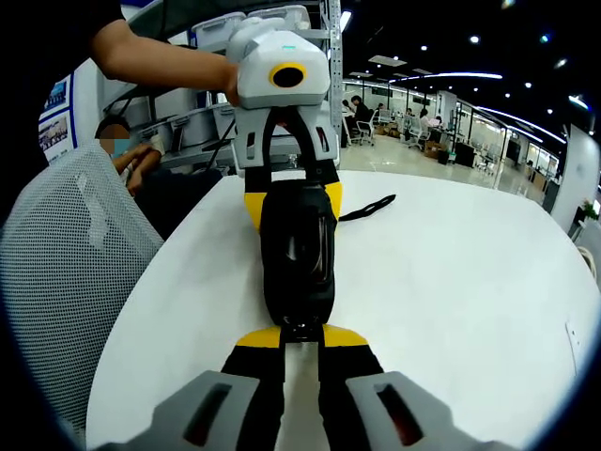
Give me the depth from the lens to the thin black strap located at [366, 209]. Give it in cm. Approximately 26.4 cm
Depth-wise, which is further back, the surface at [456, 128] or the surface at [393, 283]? The surface at [456, 128]
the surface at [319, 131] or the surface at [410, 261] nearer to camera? The surface at [319, 131]
